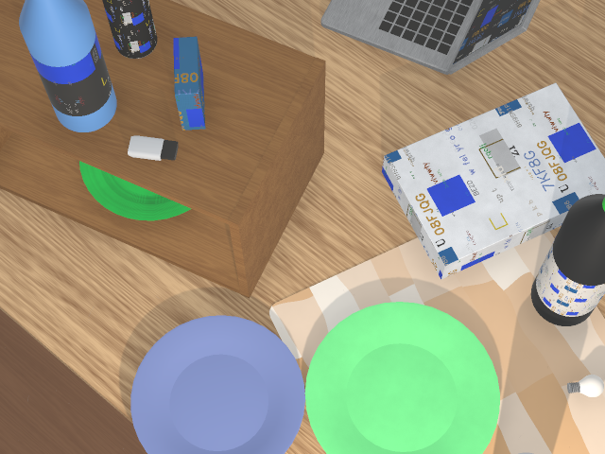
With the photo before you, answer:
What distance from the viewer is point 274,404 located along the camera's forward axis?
1.493 m

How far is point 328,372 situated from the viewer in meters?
1.502

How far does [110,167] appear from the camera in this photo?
53.65 inches

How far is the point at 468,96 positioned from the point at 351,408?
19.91 inches

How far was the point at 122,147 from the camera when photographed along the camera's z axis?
1.374 m

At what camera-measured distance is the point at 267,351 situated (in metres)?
1.514

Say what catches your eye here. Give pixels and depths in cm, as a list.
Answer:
- box [495, 179]: 156.8 cm

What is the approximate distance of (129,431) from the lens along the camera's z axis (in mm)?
2229

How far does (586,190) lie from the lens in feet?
5.118

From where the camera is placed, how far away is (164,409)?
58.75 inches

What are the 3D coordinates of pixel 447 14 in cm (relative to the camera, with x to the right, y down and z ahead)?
(22.0, -32.2, 172.6)

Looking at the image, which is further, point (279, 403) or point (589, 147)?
point (589, 147)

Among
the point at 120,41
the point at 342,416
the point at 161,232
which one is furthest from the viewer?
the point at 161,232

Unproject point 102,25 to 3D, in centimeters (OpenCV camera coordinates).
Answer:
(-25.4, -25.6, 144.4)

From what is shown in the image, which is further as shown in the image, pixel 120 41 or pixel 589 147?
pixel 589 147

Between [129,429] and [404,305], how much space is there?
0.894 metres

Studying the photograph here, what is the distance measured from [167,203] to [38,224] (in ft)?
0.615

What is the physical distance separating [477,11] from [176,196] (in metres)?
0.626
